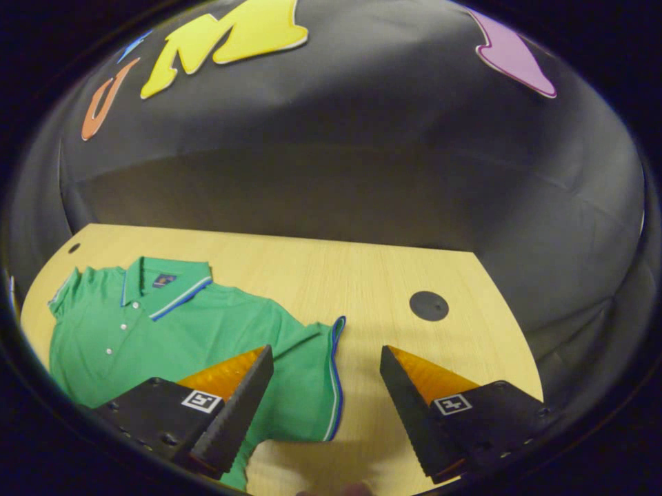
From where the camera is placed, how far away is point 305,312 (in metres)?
0.23

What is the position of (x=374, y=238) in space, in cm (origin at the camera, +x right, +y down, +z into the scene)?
(7.1, -1.9, 35.3)

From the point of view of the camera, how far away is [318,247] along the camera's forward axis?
34.4 centimetres

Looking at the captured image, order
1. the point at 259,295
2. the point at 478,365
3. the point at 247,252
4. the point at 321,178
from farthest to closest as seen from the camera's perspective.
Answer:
the point at 247,252
the point at 321,178
the point at 259,295
the point at 478,365

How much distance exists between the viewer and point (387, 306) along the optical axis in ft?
0.79

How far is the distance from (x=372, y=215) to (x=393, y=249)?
0.07 m

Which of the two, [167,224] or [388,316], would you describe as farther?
[167,224]

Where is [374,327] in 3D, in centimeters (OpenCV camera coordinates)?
(4.6, 9.5, 21.5)

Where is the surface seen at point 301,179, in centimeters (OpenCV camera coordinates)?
(-4.1, -10.6, 28.5)

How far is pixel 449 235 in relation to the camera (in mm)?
332

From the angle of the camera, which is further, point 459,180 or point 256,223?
point 256,223

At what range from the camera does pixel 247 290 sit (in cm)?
25.2

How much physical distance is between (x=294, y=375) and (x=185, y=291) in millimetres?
175

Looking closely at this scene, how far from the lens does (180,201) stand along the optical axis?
12.62 inches

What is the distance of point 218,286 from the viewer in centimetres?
25.3

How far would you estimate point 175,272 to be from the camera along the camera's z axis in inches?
10.22

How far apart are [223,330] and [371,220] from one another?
0.26m

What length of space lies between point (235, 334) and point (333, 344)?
0.10 m

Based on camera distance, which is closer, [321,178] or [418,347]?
[418,347]

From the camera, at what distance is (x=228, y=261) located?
11.71 inches

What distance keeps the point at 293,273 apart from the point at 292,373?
0.492 feet

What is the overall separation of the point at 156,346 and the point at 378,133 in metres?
0.37

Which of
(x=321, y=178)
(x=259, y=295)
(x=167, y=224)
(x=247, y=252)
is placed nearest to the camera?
(x=259, y=295)
